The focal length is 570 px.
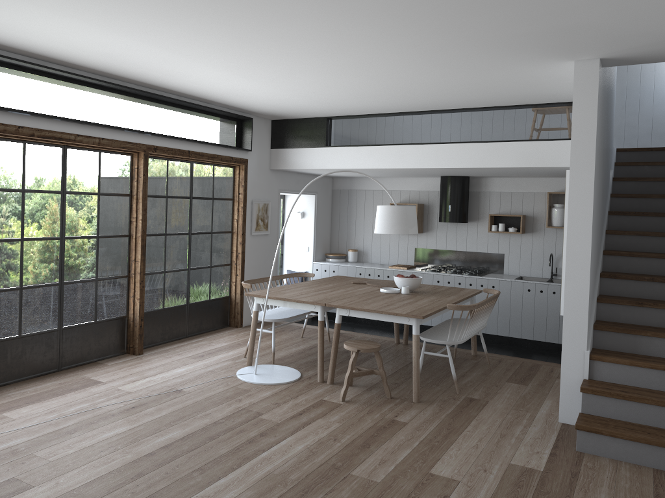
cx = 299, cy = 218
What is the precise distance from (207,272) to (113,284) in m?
1.49

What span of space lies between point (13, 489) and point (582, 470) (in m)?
3.46

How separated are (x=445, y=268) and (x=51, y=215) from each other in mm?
5708

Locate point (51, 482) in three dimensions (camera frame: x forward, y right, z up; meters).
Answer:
(3.32, -1.43, -1.53)

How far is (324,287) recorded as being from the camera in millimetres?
6362

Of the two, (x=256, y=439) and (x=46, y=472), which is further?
(x=256, y=439)

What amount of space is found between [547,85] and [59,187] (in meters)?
4.67

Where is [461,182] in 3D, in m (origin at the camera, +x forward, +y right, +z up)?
(8.23, 2.32, 0.51)

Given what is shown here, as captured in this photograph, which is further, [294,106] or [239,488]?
[294,106]

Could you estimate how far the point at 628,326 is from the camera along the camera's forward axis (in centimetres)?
465

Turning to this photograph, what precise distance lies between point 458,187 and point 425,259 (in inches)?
51.1

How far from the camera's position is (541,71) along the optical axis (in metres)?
4.83

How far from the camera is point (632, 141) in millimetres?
7442

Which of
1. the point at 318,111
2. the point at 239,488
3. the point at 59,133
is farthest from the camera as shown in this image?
the point at 318,111

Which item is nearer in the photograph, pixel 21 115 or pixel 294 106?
pixel 21 115

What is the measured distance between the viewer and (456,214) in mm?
8237

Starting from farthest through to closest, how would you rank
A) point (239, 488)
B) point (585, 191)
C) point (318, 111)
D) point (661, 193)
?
point (318, 111) → point (661, 193) → point (585, 191) → point (239, 488)

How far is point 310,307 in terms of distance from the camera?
5.47m

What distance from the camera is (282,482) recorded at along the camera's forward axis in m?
3.40

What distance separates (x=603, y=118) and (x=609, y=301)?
5.17ft

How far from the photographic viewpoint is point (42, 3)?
3.54 meters

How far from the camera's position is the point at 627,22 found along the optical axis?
3553 mm

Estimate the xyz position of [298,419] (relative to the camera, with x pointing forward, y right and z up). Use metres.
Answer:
(4.41, 0.00, -1.55)
